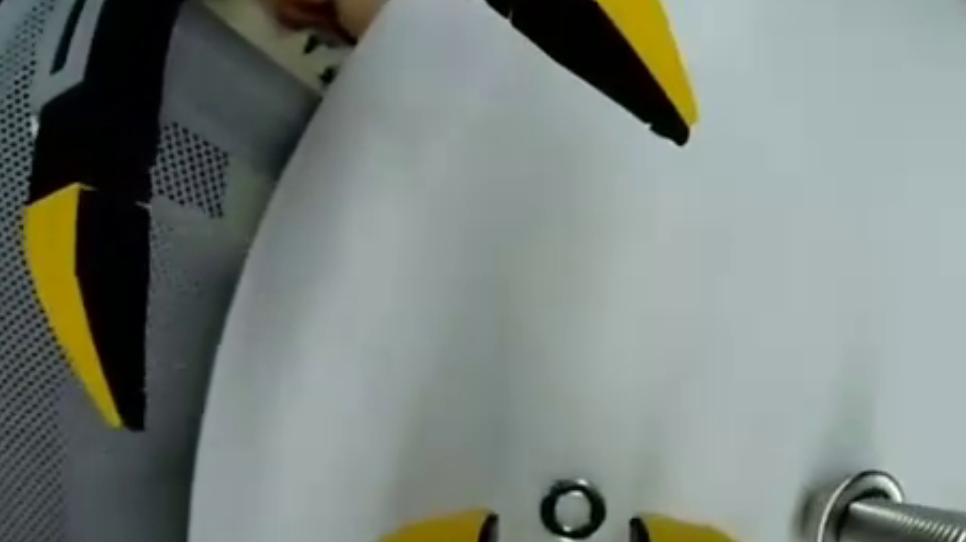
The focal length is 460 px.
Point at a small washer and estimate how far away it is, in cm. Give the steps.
Position in the image: (572, 510)
Edges: (540, 510), (605, 510)
Apparent span = 605 - 540 = 65 px
Physical span: about 1.9 cm
Depth = focal length * physical span / apparent span = 460 * 1.9 / 65 = 13.4 cm
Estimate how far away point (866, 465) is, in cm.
12.2
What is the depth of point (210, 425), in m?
0.139
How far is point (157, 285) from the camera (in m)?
0.156
